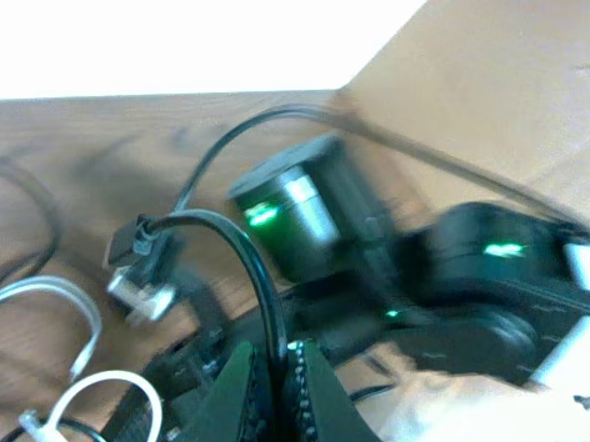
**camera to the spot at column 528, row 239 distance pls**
The camera is 0.200 m from the spot at column 528, row 239.

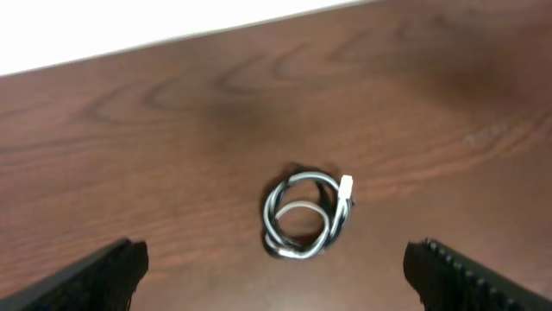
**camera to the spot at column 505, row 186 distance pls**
The camera is 0.425 m from the spot at column 505, row 186.

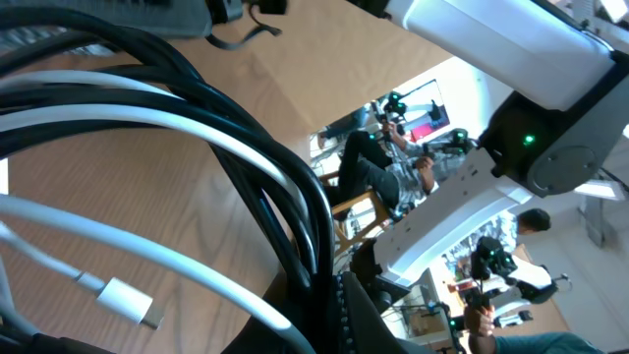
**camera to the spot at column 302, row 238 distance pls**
The camera is 0.085 m from the spot at column 302, row 238.

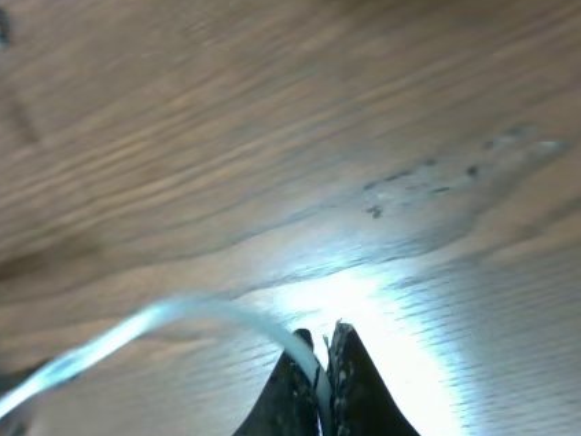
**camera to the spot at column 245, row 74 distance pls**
The camera is 0.193 m from the spot at column 245, row 74.

